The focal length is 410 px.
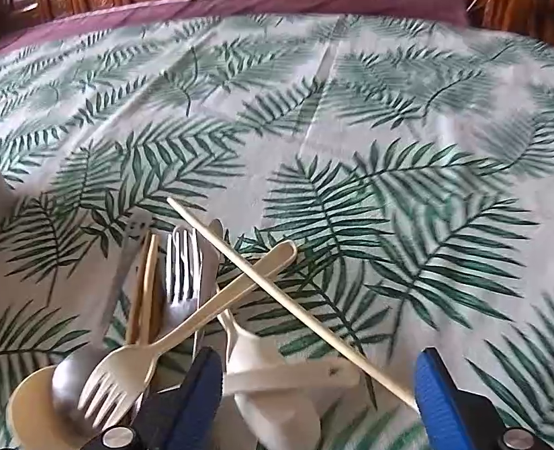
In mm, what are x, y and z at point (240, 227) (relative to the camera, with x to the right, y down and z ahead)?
(-23, 1, 260)

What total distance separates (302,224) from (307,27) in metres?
0.363

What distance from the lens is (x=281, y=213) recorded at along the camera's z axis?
0.870 ft

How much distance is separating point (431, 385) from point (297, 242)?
15.3cm

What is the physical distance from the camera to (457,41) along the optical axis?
1.472 ft

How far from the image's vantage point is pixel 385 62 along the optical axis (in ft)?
1.342

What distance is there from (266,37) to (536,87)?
32.7 cm

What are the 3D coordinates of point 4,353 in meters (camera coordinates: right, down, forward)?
(-0.175, 0.076, 0.212)

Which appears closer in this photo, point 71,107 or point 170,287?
point 170,287

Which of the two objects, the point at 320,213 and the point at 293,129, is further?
the point at 293,129

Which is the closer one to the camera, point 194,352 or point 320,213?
point 194,352

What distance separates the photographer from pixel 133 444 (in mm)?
71

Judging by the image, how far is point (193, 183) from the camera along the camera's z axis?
0.296 meters

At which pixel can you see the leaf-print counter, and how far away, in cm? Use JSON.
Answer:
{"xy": [455, 152], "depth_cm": 29.2}

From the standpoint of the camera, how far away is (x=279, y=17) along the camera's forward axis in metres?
0.544

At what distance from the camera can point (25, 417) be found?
0.158 m

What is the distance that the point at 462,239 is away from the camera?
0.233 metres

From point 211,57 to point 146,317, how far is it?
0.353 meters
